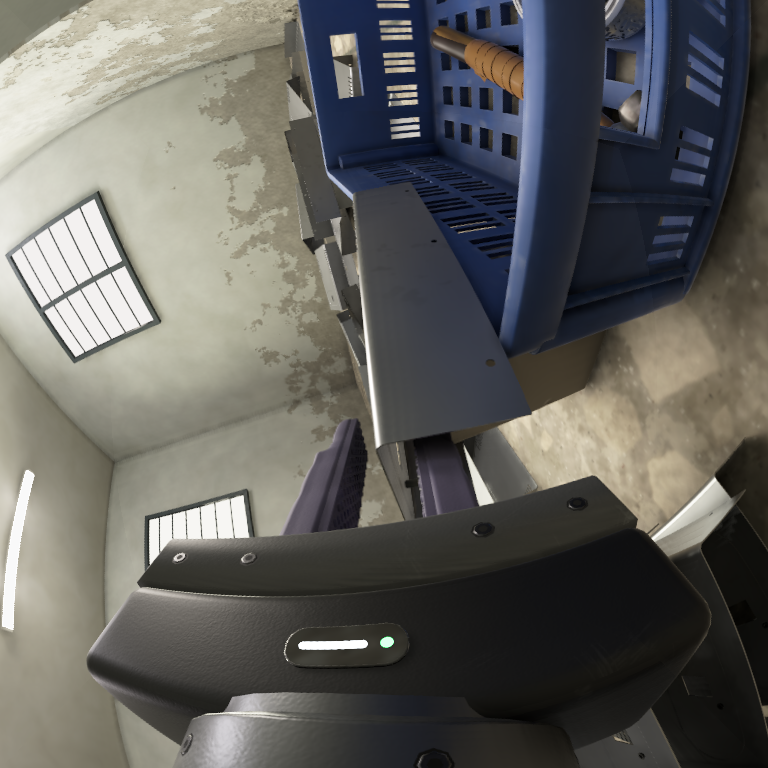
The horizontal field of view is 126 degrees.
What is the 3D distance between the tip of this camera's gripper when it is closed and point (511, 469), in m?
0.444

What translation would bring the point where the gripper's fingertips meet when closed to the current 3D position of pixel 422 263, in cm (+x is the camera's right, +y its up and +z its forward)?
(2.0, 9.4, 0.4)

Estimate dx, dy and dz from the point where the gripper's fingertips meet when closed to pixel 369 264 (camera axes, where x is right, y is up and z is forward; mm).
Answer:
(-11, 97, 13)

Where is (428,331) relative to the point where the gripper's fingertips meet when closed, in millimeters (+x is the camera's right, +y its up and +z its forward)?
(17, 49, -33)

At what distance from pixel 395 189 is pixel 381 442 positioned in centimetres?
25.5

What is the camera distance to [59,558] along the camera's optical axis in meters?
1.556

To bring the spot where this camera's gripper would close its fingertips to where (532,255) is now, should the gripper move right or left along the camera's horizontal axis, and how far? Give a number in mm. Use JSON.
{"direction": "right", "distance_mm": 47}

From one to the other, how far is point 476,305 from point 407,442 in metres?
0.203

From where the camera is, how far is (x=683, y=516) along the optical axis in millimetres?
160

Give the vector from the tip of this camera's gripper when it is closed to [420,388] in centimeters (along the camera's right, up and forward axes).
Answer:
(1.2, 2.4, -5.3)

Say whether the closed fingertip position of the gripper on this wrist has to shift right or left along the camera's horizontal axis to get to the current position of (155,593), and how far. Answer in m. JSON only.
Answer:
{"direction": "left", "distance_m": 0.052}

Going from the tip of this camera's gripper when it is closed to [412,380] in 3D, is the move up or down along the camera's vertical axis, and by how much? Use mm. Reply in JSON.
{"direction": "up", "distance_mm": 28}

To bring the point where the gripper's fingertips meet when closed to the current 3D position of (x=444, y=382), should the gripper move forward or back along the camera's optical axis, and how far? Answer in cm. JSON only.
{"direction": "back", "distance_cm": 5.3}

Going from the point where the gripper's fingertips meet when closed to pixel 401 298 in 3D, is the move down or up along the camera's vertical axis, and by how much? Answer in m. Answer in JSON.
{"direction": "up", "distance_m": 0.069}

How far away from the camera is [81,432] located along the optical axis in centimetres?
237.9

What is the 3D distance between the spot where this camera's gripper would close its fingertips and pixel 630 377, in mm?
227

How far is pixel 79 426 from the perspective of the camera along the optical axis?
2350mm

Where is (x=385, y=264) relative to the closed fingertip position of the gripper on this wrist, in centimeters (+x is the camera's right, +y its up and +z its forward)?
(-0.1, 9.6, 1.0)

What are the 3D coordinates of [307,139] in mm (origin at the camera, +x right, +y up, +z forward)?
(-171, 546, 632)

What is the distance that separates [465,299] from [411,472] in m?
0.196
